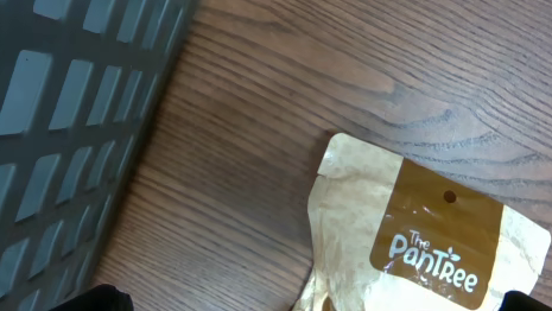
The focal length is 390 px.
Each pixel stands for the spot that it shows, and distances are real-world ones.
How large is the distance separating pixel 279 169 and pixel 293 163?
10 mm

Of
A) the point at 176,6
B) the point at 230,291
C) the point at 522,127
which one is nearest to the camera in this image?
the point at 176,6

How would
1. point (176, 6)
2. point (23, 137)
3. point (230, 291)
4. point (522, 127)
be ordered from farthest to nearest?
point (230, 291) > point (522, 127) > point (176, 6) > point (23, 137)

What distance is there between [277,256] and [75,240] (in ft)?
0.395

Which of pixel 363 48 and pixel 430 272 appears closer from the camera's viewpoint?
pixel 430 272

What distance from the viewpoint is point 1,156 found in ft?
0.393

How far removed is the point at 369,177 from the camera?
0.710 feet

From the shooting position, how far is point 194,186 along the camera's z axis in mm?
264

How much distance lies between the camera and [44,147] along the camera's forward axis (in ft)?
0.456

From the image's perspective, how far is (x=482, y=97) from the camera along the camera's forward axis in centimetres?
23.0

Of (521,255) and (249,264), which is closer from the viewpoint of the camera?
(521,255)

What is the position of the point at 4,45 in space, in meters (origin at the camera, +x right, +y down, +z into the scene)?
(-0.068, -0.027, 0.103)

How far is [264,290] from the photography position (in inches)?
10.40

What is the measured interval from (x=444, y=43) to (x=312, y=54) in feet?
0.267

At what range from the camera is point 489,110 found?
230 mm

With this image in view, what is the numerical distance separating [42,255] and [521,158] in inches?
10.44

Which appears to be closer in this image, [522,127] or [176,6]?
[176,6]

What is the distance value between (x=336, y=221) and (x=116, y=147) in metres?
0.121

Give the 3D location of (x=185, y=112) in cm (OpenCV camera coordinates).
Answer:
(-5.8, -2.8, 26.0)

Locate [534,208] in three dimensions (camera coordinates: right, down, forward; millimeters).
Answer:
(165, 34, 230)

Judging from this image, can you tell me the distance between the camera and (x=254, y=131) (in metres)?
0.254

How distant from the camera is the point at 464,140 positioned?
9.21 inches
